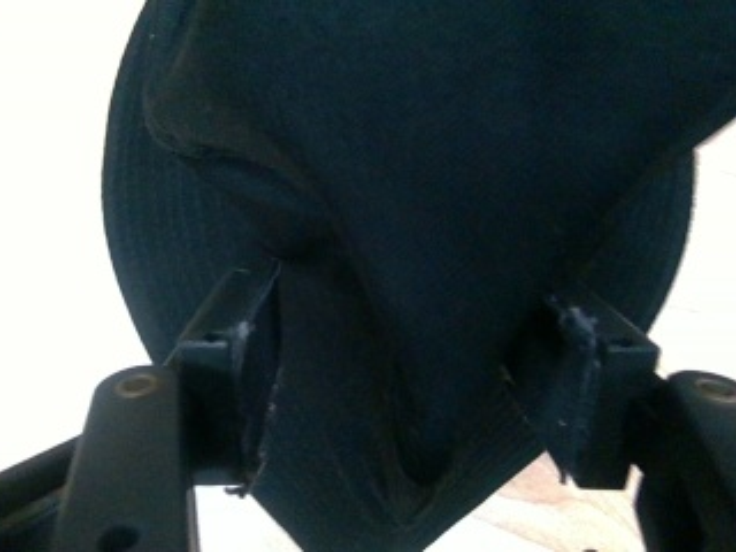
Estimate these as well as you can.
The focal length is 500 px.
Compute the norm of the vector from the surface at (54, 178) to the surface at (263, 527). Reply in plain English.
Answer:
The vector from the surface at (54, 178) to the surface at (263, 527) has a length of 177 millimetres.
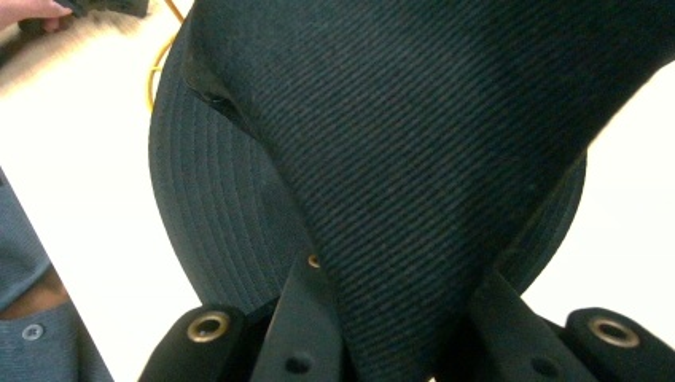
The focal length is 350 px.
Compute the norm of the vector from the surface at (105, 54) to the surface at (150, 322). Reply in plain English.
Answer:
The vector from the surface at (105, 54) to the surface at (150, 322) has a length of 310 millimetres.
